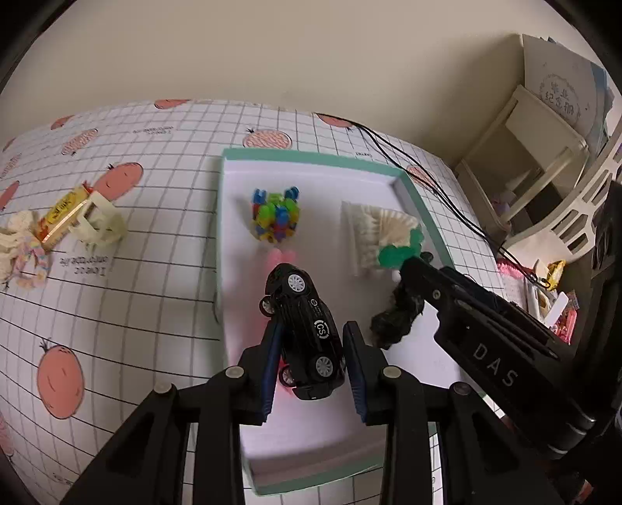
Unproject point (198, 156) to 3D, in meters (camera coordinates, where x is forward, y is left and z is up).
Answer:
(0.238, 0.132, 0.131)

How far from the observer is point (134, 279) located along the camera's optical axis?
0.518ft

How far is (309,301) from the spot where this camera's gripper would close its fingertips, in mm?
24

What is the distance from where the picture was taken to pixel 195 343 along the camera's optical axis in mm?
154

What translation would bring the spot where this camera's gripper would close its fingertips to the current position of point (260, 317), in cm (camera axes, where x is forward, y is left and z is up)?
(4.4, 3.7, -0.3)

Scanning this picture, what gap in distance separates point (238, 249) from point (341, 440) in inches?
6.94

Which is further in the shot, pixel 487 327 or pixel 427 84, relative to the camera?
pixel 427 84

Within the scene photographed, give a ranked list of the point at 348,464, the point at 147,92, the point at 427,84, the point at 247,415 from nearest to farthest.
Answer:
the point at 247,415, the point at 348,464, the point at 147,92, the point at 427,84

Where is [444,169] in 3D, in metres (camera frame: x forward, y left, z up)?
(0.408, -0.278, 0.202)

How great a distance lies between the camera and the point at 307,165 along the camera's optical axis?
10.01 inches

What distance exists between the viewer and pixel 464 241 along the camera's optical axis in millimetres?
310

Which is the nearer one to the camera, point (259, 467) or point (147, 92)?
point (259, 467)

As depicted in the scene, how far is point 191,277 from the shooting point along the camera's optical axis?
0.17 m

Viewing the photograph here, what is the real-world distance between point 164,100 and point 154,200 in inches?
10.11

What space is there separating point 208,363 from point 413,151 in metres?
0.47

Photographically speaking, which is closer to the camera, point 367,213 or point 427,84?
point 367,213

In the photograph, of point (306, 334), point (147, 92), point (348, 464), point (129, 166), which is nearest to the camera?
point (306, 334)

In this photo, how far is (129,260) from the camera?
0.535ft

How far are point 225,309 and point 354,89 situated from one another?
433 mm

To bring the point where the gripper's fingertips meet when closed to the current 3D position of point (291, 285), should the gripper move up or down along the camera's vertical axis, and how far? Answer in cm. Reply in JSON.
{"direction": "up", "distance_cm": 2.6}

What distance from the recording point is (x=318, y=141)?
12.29 inches

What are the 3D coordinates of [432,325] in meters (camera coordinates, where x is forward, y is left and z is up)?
(0.217, -0.126, -0.060)

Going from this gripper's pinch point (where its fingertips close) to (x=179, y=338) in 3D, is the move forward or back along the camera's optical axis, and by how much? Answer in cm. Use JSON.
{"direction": "forward", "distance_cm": 2.1}

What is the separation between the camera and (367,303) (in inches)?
8.13

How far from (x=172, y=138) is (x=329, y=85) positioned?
0.29m

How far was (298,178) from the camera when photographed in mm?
256

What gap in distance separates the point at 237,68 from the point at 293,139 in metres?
0.20
